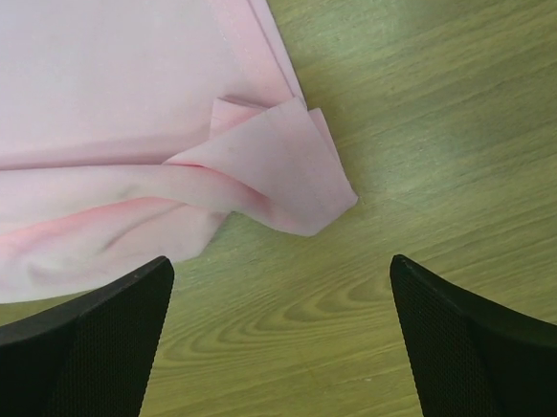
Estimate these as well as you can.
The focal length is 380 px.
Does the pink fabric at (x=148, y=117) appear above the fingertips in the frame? Yes.
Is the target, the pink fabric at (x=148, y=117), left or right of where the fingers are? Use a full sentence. Relative to the end effector, the pink fabric at (x=148, y=117) falls on the left.
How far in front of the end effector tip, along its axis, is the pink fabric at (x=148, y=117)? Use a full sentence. To be level with the pink fabric at (x=148, y=117), the gripper must still advance 0.084 m.
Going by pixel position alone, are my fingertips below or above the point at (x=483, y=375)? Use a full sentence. The fingertips appear above the point at (x=483, y=375) in the image.
